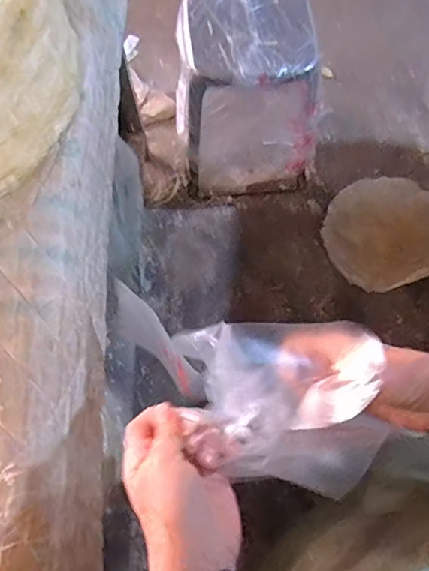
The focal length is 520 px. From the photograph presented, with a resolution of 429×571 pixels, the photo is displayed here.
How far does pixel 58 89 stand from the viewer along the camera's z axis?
561 mm

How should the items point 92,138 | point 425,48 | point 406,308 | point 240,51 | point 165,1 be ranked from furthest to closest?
point 425,48 > point 165,1 > point 406,308 > point 240,51 > point 92,138

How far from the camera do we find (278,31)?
1.096m

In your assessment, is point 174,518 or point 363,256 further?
point 363,256

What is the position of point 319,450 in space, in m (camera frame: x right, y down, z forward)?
(0.080, 0.125, 0.395)

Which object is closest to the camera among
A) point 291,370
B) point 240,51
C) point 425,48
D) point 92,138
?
point 291,370

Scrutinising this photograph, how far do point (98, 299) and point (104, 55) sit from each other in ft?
1.080

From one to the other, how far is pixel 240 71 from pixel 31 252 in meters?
0.709

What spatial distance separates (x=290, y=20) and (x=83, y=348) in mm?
890

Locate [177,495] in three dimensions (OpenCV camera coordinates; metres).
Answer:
(-0.023, 0.130, 0.325)

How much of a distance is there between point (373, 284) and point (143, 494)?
1219 millimetres

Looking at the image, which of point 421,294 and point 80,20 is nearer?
point 80,20

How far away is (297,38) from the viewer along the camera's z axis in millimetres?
1095

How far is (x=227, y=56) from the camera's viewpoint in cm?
107.6

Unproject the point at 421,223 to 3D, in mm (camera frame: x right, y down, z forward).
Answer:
(610, -181, 1496)

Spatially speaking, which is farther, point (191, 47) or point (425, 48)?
point (425, 48)

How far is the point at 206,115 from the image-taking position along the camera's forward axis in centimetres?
118.8

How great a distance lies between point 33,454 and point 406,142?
149.0 cm

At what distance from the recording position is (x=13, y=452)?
0.481 metres

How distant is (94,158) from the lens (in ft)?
2.067

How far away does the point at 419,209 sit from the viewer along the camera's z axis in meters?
1.506

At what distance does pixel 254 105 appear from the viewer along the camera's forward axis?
1156 millimetres

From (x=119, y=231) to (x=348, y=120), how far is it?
974mm
